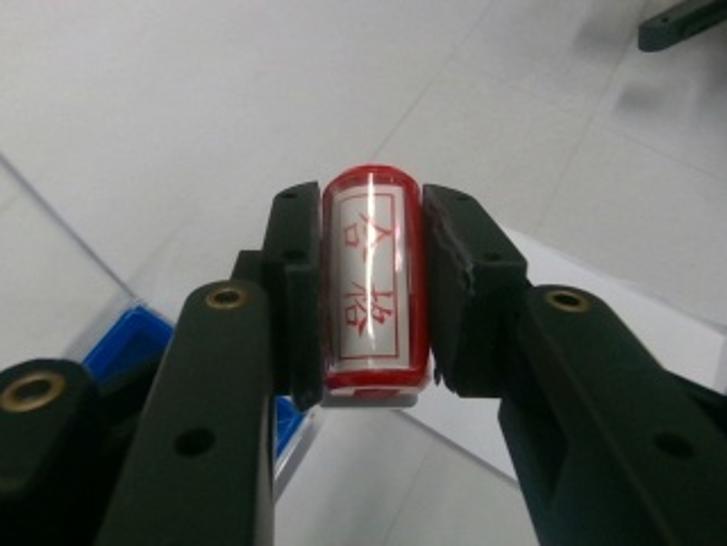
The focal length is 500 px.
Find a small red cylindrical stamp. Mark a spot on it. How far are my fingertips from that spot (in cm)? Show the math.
Where the fingertips would meet: pixel (358, 251), depth ≈ 10.8 cm
Small red cylindrical stamp: pixel (373, 285), depth ≈ 10.1 cm
Ahead = object depth - fingertip depth = 10.1 - 10.8 = -0.7 cm
Right of the fingertips ≈ 0.3 cm
Down from the fingertips ≈ 0.7 cm
Distance = sqrt(ahead^2 + right^2 + down^2) = sqrt((-0.7)^2 + 0.3^2 + 0.7^2) = 1.0 cm
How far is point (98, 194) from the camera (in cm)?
24.2
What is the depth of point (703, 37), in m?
0.336
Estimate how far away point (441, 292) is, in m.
0.096
